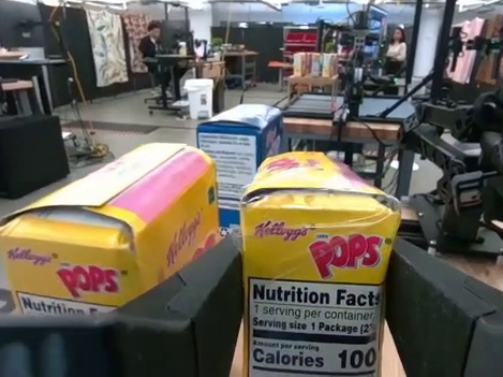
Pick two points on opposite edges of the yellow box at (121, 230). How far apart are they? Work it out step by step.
Physical size: about 7.7 cm
Edge pixels: (12, 287), (215, 182)
Size in the image = sqrt((215 - 12)^2 + (287 - 182)^2) = 229 px
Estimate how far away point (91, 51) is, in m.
5.065
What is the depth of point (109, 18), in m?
5.281
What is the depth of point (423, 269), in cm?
7.7
